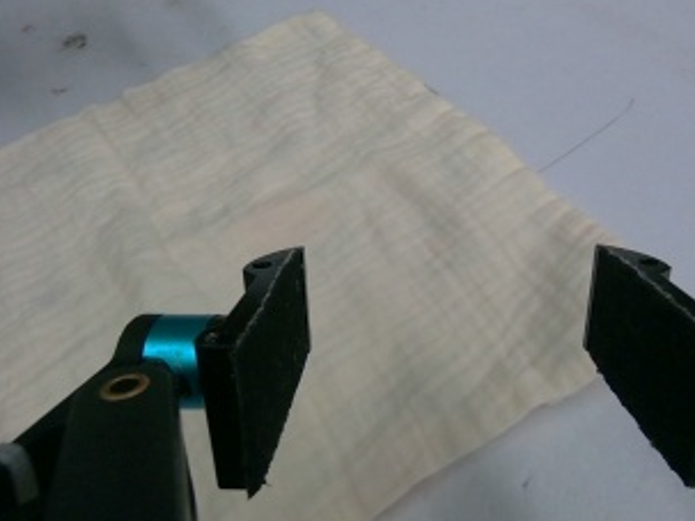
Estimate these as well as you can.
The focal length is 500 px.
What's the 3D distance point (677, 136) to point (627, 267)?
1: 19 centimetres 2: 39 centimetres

1

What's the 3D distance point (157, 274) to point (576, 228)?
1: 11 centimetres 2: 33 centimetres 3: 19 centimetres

3

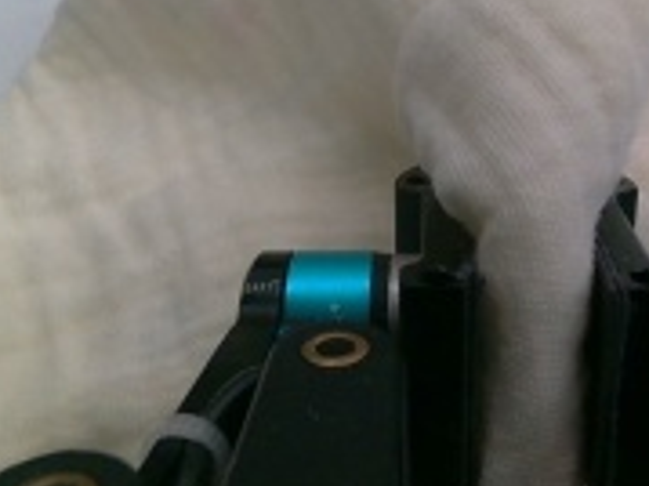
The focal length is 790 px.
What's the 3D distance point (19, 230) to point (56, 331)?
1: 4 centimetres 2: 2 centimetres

2

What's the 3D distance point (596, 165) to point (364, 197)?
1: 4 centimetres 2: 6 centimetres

2

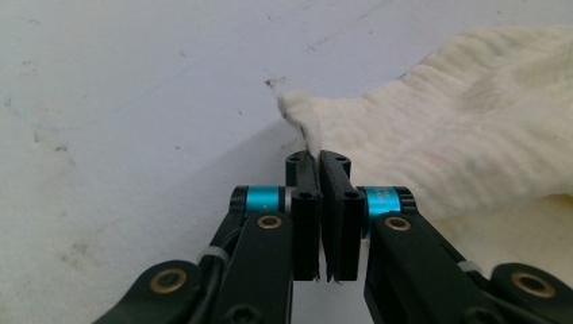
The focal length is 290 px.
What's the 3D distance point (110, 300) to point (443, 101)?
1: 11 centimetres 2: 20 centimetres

2

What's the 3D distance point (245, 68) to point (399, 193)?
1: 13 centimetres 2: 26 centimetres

1

